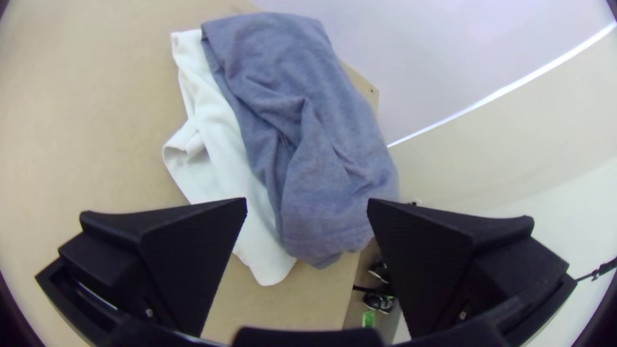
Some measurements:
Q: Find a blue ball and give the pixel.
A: The camera can't see the blue ball from here.
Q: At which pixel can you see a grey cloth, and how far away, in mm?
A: (322, 141), 211 mm
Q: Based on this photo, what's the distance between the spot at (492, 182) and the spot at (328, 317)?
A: Roughly 1041 mm.
